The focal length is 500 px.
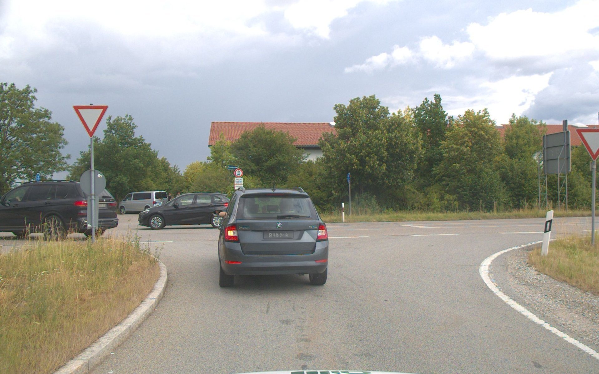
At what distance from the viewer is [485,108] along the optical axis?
37.7 meters

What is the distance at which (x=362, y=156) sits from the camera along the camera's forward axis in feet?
113

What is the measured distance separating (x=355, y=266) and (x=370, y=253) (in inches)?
75.8

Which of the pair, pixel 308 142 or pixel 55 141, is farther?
pixel 308 142

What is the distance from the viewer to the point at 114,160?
47.3 metres

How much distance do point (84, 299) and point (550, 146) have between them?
31.8m

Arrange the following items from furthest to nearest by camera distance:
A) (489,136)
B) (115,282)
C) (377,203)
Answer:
(377,203) → (489,136) → (115,282)

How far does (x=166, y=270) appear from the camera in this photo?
843 cm

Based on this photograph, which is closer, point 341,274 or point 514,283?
point 514,283

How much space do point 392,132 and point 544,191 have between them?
1246 cm

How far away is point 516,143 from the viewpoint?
1658 inches

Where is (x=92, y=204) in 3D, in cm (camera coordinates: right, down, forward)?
(-656, 60, 1559)

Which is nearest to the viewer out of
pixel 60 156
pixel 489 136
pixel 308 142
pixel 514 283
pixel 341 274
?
pixel 514 283

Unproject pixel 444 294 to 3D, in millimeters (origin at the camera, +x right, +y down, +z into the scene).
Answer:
(2001, 1515, 7211)

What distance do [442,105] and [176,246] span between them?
36.8m

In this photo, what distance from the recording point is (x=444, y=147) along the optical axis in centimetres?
3848

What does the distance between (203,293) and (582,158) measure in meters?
41.8

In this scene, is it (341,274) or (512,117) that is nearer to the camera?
(341,274)

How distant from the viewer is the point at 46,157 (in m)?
32.5

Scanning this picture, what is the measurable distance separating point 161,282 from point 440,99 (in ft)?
137

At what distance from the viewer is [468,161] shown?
37.1m

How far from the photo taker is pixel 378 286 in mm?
7737

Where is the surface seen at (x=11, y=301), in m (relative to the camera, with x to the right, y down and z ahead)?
(-3.19, 1.22, 5.48)
